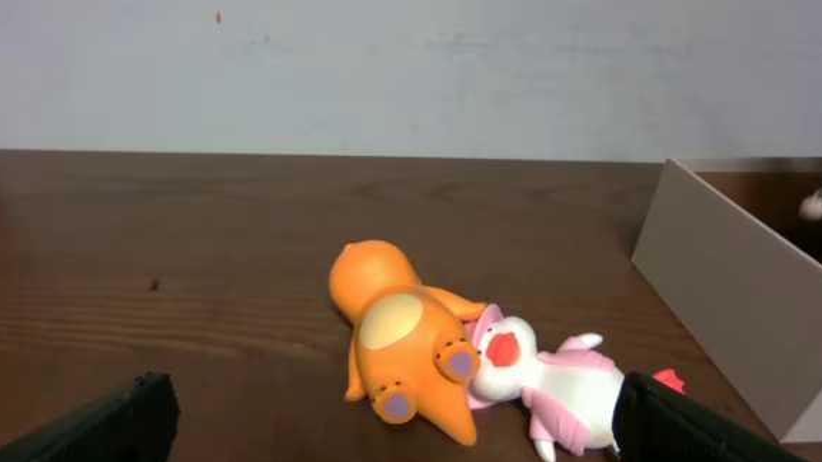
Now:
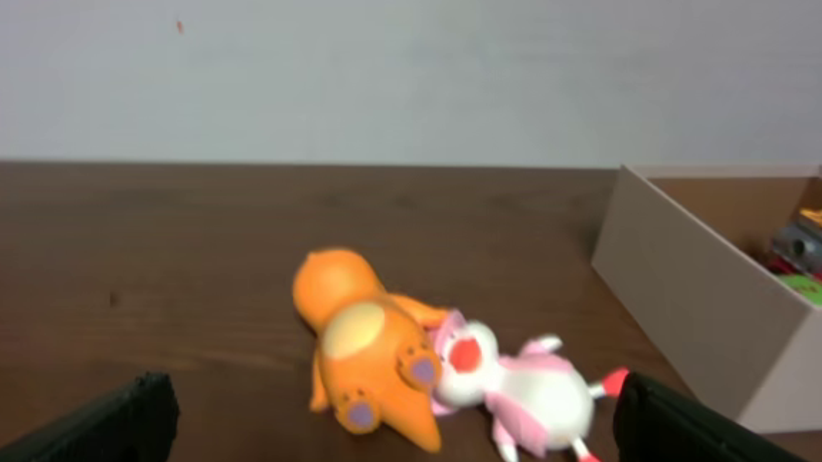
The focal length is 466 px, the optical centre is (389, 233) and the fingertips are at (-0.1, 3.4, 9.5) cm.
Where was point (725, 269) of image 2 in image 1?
[778, 264]
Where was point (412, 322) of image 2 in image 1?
[449, 315]
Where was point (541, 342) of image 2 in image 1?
[581, 339]
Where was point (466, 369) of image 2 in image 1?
[504, 364]
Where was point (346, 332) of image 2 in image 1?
[383, 323]
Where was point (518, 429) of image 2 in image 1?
[556, 426]
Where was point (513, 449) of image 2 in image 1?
[551, 446]
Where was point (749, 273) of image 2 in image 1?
[802, 268]
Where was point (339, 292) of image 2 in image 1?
[376, 283]
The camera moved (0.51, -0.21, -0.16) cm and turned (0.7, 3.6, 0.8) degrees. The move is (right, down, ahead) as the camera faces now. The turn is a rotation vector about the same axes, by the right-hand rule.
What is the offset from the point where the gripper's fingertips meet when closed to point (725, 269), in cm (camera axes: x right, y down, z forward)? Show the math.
Same point in image 1: (778, 264)
Lens distortion: small
With the camera's turn undone = (778, 264) rotated by (-0.7, -3.6, -0.8) degrees = (731, 263)
Parallax in x = 731 − 725 = 6 px, too small to triangulate
Depth ≈ 27.4 cm
Right of the camera ≈ 20.0 cm
Down from the camera ≈ 2.2 cm
Offset = (right, down, depth) − fingertips = (20.0, 2.2, 27.4) − (-0.1, 3.4, 9.5) = (20.1, -1.2, 17.9) cm
Between the fingers? no
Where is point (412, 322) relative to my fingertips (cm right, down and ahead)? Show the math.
Same point in image 1: (449, 315)
Lens distortion: small
With the camera's turn undone = (449, 315) rotated by (-0.7, -3.6, -0.8) degrees = (421, 320)
Parallax in x = 421 − 412 = 9 px, too small to triangulate
Depth ≈ 26.2 cm
Right of the camera = (x − centre x) × depth ÷ focal length = (412 − 389) × 26.2 ÷ 466 = 1.3 cm
Down from the camera = (y − centre y) × depth ÷ focal length = (322 − 233) × 26.2 ÷ 466 = 5.0 cm
Offset = (right, down, depth) − fingertips = (1.3, 5.0, 26.2) − (-0.1, 3.4, 9.5) = (1.4, 1.6, 16.7) cm
Between the fingers? no
